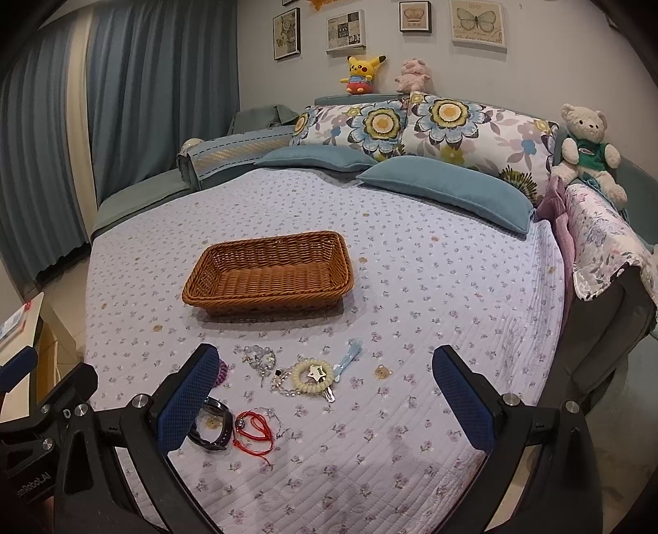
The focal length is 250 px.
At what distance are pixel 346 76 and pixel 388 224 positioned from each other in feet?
4.135

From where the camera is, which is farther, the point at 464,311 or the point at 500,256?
the point at 500,256

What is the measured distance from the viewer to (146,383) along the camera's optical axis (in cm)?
28.3

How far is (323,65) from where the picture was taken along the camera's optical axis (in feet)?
4.281

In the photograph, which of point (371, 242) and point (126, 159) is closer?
point (371, 242)

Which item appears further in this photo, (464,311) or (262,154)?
(262,154)

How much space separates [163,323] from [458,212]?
0.834 meters

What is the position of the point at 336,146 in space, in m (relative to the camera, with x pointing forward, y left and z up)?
(1.026, -0.039, 0.568)

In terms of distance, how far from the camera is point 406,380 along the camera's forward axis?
296mm

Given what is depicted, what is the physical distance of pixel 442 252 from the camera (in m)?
0.568

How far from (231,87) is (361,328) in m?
2.721

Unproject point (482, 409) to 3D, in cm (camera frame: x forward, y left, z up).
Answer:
(6.5, -5.3, -4.7)

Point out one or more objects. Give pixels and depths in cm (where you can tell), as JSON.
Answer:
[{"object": "basket", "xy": [267, 275], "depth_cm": 48.8}, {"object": "pale blue clip", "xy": [349, 355], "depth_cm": 33.9}, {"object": "watch", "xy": [214, 423], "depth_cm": 25.0}, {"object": "star charm", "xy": [313, 376], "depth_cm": 30.3}, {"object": "red cord", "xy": [253, 427]}]

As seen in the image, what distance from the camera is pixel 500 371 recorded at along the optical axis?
0.283 m

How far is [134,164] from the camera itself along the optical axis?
164.7 centimetres

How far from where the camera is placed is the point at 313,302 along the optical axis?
1.297ft

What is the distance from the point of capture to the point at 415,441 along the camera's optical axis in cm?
22.3

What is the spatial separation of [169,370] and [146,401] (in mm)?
319
